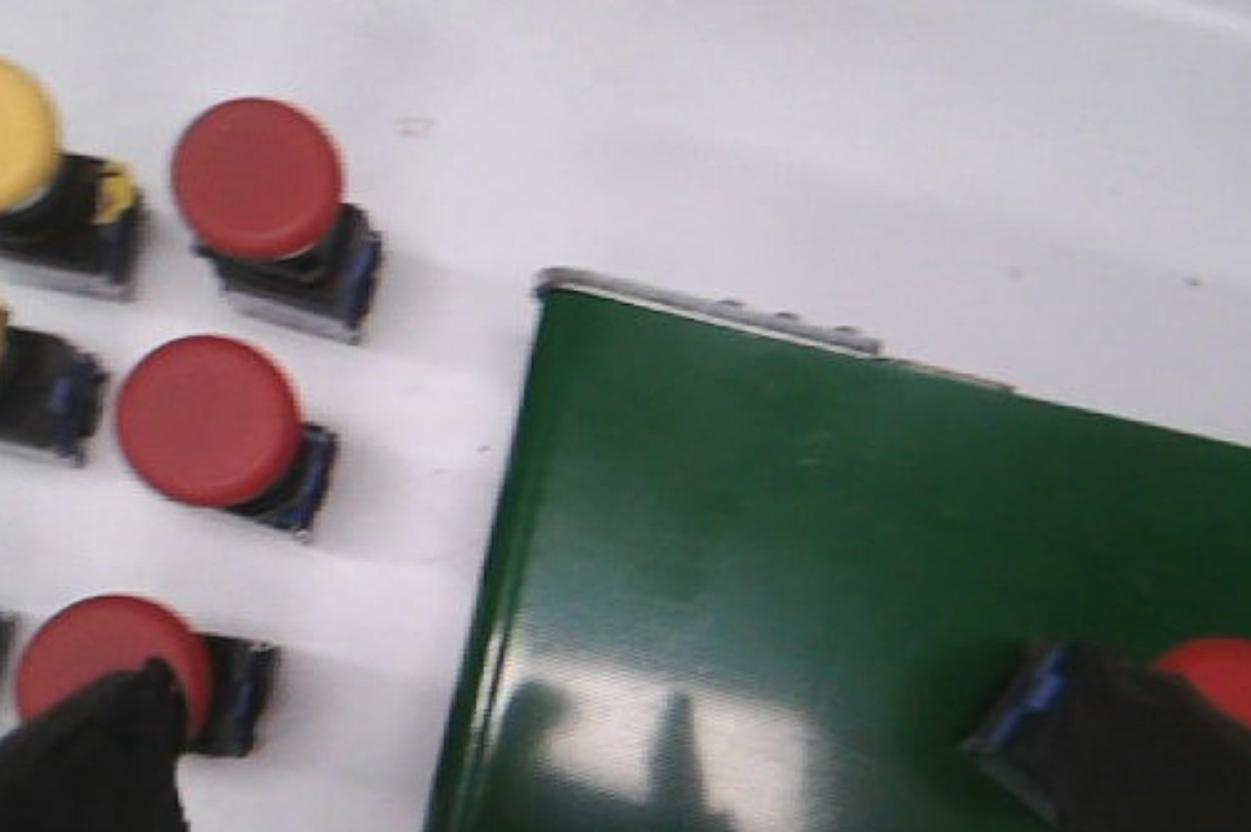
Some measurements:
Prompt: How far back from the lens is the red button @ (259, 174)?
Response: approx. 27.3 cm

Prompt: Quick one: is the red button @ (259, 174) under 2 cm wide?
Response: nope

